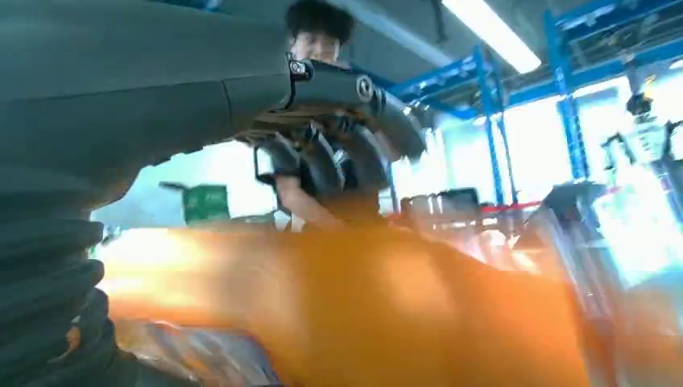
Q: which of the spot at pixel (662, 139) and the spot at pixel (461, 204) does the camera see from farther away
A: The spot at pixel (662, 139).
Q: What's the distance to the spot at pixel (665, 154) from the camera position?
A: Roughly 2.47 m.
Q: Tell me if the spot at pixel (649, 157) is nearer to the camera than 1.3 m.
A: No.
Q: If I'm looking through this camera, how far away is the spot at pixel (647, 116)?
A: Roughly 2.59 m.
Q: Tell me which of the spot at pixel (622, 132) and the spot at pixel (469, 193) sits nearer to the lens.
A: The spot at pixel (469, 193).
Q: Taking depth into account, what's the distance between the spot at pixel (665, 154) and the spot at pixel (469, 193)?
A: Roughly 1.80 m.
